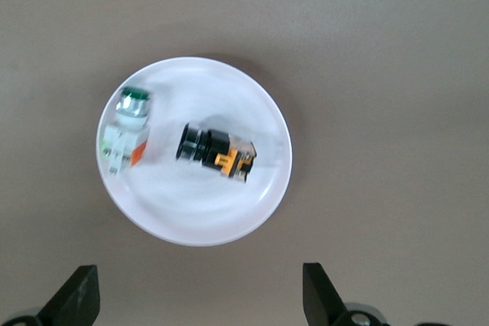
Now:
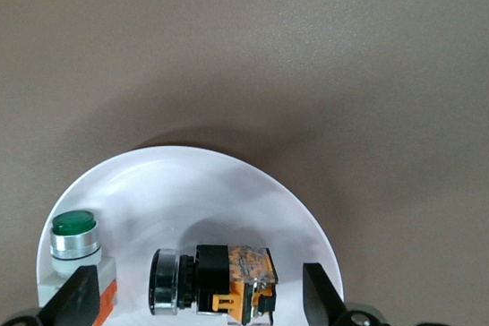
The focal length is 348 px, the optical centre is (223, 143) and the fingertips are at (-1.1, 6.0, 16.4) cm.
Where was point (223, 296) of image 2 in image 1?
[223, 156]
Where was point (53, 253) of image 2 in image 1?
[118, 110]
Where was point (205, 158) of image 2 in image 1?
[229, 74]
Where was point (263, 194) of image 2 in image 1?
[259, 107]
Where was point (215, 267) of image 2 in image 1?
[222, 140]
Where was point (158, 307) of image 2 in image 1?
[182, 155]
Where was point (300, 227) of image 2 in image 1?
[276, 134]
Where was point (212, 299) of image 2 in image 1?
[216, 157]
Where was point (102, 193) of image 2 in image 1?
[155, 81]
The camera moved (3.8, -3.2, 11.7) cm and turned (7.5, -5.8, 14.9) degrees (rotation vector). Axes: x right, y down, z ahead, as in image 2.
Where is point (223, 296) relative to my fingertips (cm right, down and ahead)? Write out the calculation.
Match in image 1: (223, 156)
Lens distortion: small
Corrected for the turn = (223, 156) rotated by (-7.5, 5.8, -14.9) degrees = (268, 197)
Shift in y = 197 - 296 = -99 px
Pixels from centre = 197 - 143 = 54 px
Depth = (focal length · move down - pixels from centre · move ahead) / shift = (348 · (-3.2) - 54 · 11.7) / (-99) = (-1113.6 - 631.8) / (-99) = -1745.4 / (-99) = 17.6 cm
Right of the camera = (x - centre x) · depth / focal length = (223 - 223) · 17.6 / 348 = 0.0 cm
Down from the camera = (y - centre y) · depth / focal length = (296 - 143) · 17.6 / 348 = 7.7 cm
From the fingertips = (right, down, depth) - fingertips = (0.0, 7.7, 17.6) - (-1.1, 6.0, 16.4) = (1.1, 1.7, 1.2) cm
Between the fingers? no
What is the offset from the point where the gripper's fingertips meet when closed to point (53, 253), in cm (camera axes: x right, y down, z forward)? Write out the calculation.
Match in image 1: (118, 110)
Lens distortion: small
Corrected for the turn = (118, 110) rotated by (-7.5, 5.8, -14.9) degrees = (156, 178)
Shift in x = 156 - 53 = 103 px
Pixels from centre = 156 - 223 = -67 px
Depth = (focal length · move right - pixels from centre · move ahead) / shift = (348 · 3.8 - (-67) · 11.7) / 103 = (1322.4 - (-783.9)) / 103 = 2106.3 / 103 = 20.4 cm
Right of the camera = (x - centre x) · depth / focal length = (53 - 223) · 20.4 / 348 = -10.0 cm
Down from the camera = (y - centre y) · depth / focal length = (253 - 143) · 20.4 / 348 = 6.4 cm
From the fingertips = (right, down, depth) - fingertips = (-10.0, 6.4, 20.4) - (-1.1, 6.0, 16.4) = (-8.9, 0.4, 4.0) cm
Between the fingers? no
